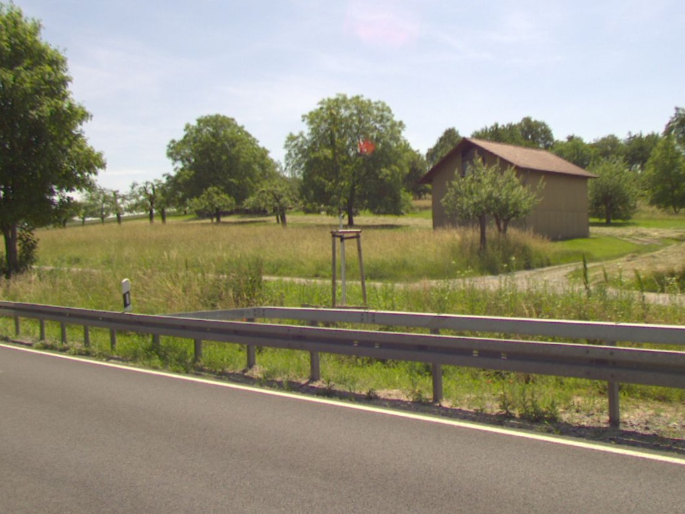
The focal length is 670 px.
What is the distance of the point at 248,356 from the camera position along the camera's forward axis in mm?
10952

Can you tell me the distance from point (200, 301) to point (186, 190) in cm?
6131

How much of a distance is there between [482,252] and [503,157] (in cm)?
1796

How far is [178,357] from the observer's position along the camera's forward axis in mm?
10578

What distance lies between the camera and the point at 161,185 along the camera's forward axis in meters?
78.9

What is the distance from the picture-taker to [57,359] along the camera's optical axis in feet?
37.4

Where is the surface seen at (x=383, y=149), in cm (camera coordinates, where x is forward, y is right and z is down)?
(6221, 386, -973)

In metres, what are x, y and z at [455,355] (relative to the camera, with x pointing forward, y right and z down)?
(7.02, 1.20, 1.01)

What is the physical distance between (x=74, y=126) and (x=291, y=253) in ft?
33.0

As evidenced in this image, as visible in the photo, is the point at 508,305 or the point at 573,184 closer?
the point at 508,305

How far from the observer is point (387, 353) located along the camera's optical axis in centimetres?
762

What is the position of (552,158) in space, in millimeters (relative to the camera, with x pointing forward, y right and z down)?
(50676, 15983, -7310)

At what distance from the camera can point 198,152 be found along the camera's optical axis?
74412 mm

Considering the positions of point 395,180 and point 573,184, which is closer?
point 573,184

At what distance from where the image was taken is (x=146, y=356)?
11.1m

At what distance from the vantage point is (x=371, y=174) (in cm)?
6125

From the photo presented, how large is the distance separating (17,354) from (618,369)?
10702 mm

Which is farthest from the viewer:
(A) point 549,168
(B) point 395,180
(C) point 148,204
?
(C) point 148,204

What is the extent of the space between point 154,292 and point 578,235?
37701mm

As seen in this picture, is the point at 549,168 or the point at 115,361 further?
the point at 549,168

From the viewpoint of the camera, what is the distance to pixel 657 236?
4948 cm

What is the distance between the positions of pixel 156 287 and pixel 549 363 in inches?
498

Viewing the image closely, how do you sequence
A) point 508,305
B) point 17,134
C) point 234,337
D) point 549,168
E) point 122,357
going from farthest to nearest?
point 549,168 → point 17,134 → point 122,357 → point 508,305 → point 234,337
